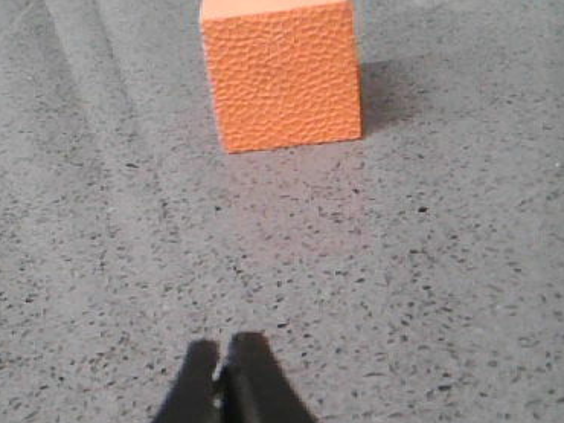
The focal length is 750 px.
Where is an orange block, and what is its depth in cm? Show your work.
Position in the image: (278, 22)
Endpoints: (207, 65), (354, 46)
Size in pixels = √((354 − 207)² + (65 − 46)²) = 148 px
Actual size ≈ 5.8 cm
Depth = focal length × actual size ÷ size in pixels = 750 × 5.8 ÷ 148 = 29.4 cm
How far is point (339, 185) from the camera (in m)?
0.28
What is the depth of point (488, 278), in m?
0.23
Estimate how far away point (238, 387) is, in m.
0.10
